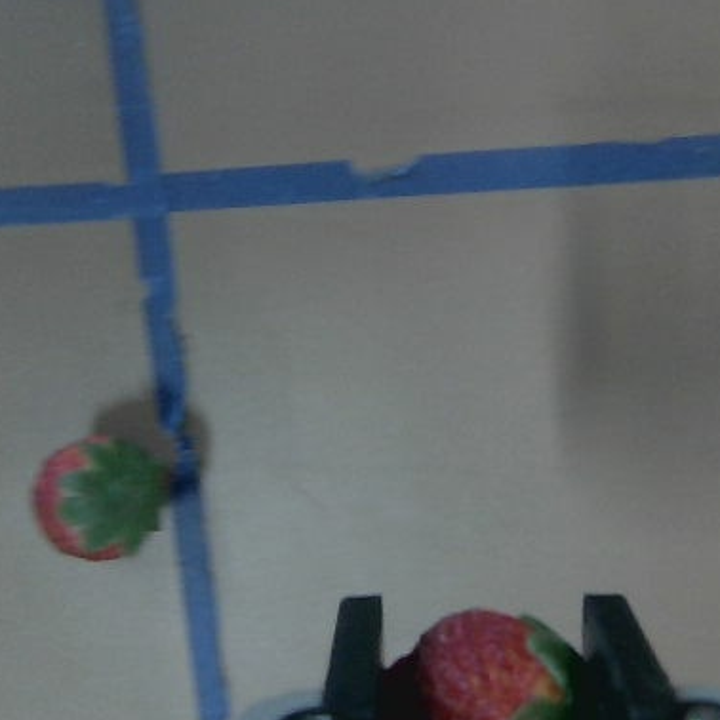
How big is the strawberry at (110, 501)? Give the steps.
True span ≈ 3.0 cm
Edge pixels: (37, 482), (158, 514)
Apparent span = √((158 − 37)² + (514 − 482)²) = 125 px
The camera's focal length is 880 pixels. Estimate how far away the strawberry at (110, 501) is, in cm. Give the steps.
Distance from the camera = focal length × true span / apparent span = 880 × 3.0 / 125 = 21.1 cm
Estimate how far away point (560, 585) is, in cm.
22.8
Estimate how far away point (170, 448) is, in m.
0.237
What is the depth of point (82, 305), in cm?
23.3
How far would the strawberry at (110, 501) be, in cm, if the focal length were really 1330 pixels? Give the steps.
Distance from the camera = focal length × true span / apparent span = 1330 × 3.0 / 125 = 31.9 cm
